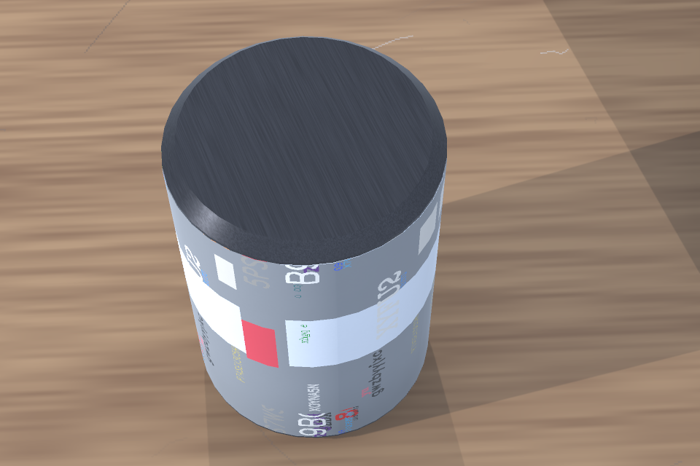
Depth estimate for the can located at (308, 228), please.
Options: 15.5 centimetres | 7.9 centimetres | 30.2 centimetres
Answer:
30.2 centimetres
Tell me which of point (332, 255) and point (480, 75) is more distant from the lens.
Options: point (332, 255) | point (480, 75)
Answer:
point (480, 75)
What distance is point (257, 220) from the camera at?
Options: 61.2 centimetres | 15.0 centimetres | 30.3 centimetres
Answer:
30.3 centimetres
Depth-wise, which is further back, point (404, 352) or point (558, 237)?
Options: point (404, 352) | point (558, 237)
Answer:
point (558, 237)
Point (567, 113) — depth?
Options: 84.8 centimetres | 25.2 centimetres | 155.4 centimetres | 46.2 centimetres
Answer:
46.2 centimetres
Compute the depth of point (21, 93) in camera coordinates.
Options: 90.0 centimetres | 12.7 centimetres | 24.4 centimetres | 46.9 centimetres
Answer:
46.9 centimetres
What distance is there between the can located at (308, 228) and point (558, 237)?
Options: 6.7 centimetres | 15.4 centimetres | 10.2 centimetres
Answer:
15.4 centimetres
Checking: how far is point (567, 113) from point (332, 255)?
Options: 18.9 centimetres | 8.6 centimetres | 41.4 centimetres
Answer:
18.9 centimetres
